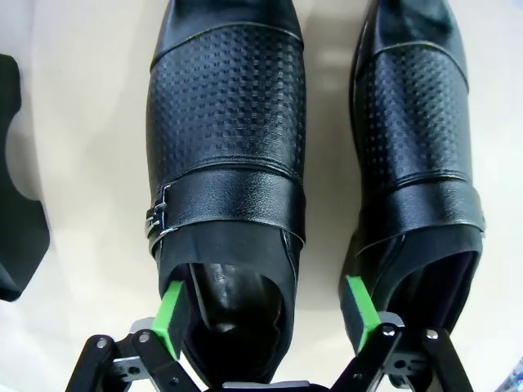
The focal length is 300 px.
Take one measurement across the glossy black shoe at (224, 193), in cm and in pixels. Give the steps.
Physical span: about 7.4 cm
Edges: (151, 193), (303, 193)
Span in the image = 303 - 151 = 152 px
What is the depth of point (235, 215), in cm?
12.1
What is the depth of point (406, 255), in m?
0.13
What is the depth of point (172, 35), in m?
0.14
